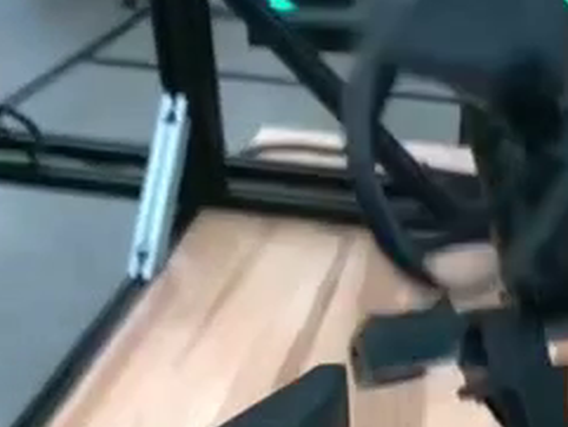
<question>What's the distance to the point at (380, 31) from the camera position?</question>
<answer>Estimated at 9.1 in.</answer>
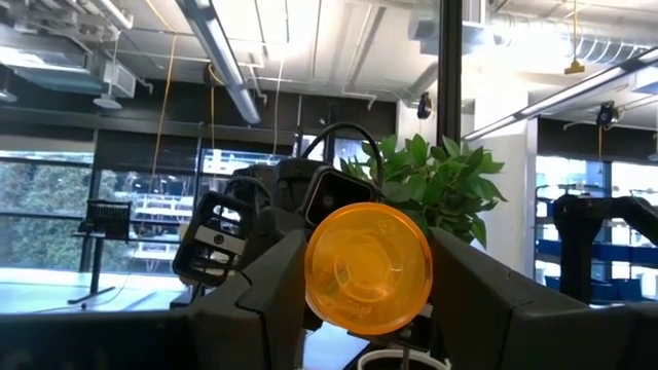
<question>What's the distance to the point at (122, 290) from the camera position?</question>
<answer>Estimated at 147.3 in.</answer>
